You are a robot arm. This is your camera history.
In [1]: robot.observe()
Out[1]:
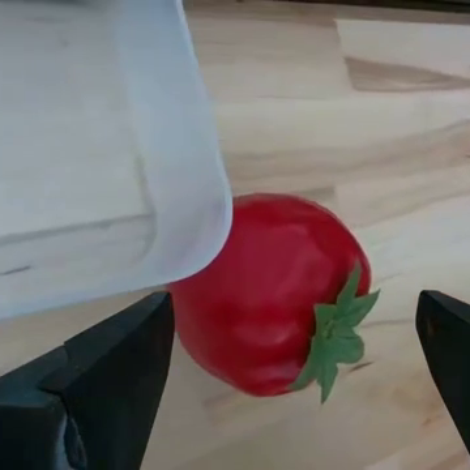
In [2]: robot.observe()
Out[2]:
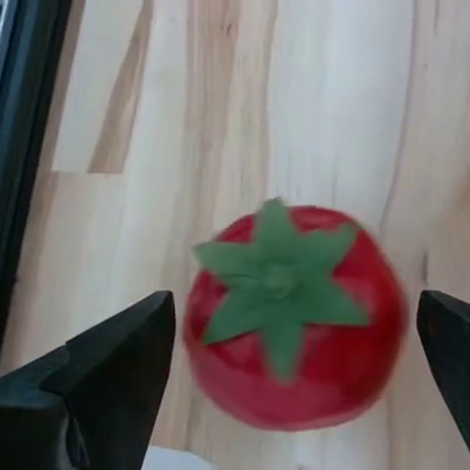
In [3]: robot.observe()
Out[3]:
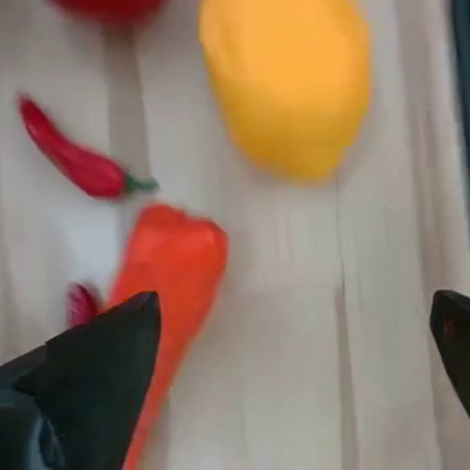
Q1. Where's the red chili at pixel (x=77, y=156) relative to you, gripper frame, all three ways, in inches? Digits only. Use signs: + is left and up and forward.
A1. [3.1, 1.2, 2.4]

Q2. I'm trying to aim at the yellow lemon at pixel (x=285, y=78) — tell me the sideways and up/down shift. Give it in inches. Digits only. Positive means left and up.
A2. [0.1, 2.3]

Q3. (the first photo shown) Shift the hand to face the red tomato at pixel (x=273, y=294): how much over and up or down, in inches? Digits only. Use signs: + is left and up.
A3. [0.2, 0.0]

